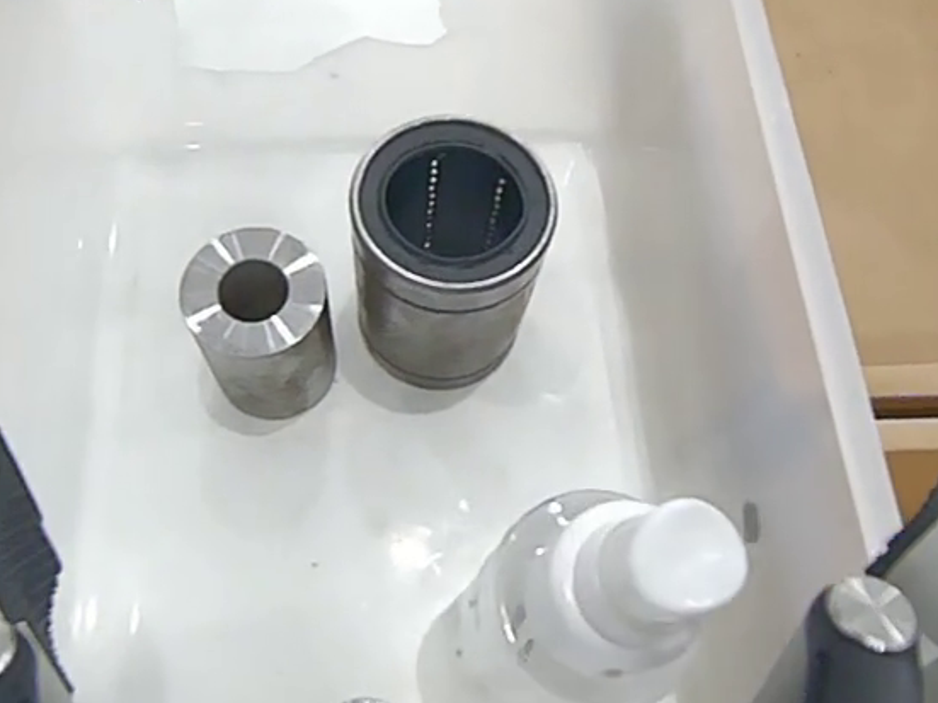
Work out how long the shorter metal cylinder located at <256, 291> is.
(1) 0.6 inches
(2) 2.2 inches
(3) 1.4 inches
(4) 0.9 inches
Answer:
2
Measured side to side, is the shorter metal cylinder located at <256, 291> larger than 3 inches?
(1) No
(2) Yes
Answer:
1
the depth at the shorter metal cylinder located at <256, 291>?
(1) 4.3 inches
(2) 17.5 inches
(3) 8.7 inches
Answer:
3
